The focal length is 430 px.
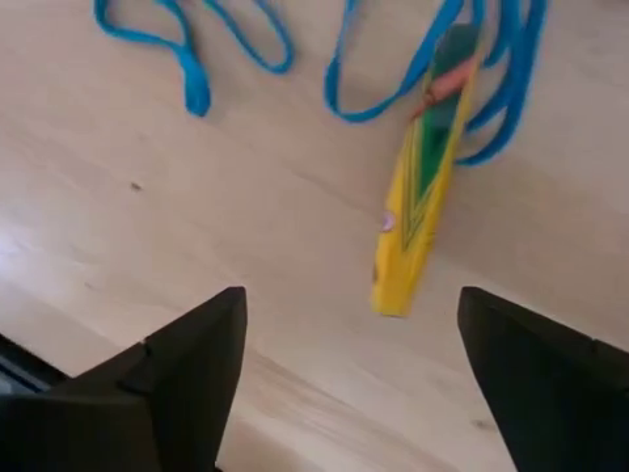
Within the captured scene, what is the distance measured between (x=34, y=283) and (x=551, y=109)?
28.0 cm

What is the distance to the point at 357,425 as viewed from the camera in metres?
0.219

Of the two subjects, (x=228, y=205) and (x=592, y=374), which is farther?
(x=228, y=205)

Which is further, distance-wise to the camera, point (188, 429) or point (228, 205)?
point (228, 205)

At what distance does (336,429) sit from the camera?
223 millimetres

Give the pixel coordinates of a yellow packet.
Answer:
(418,211)

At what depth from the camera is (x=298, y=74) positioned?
0.171 m

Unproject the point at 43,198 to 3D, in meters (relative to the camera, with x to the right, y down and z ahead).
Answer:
(-0.146, -0.020, 0.228)

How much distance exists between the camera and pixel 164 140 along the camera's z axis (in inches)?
7.75

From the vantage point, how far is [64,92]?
204 mm

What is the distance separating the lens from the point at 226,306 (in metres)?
0.091

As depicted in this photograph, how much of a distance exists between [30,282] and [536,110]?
0.913 feet

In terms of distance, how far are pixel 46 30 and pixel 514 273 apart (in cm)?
23.5

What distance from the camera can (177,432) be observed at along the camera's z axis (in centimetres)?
6.7

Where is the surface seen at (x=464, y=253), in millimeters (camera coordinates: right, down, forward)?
(62, 7, 175)

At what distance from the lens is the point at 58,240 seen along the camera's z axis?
0.235 m

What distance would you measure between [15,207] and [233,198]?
0.446 feet

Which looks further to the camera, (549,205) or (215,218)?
(215,218)
